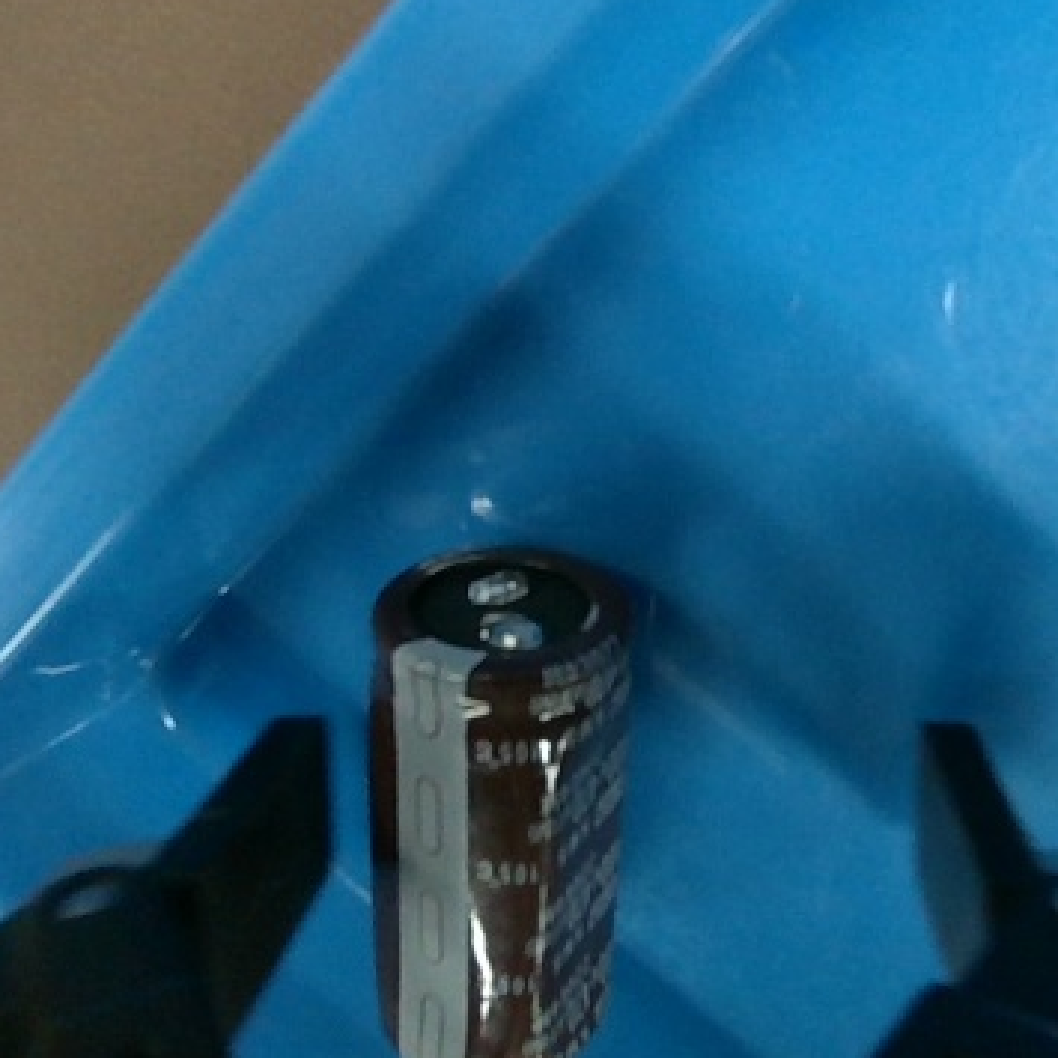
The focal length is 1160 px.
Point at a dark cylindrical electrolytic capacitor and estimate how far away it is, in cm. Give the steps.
Location: (496, 713)
Edge pixels: (370, 803), (617, 812)
Size in pixels = sqrt((617 - 370)^2 + (812 - 803)^2) = 247 px
Physical size ≈ 2.9 cm
Depth = focal length * physical size / size in pixels = 1160 * 2.9 / 247 = 13.6 cm
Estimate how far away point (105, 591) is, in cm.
13.1
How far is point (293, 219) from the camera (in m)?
0.109
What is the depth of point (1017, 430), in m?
0.136
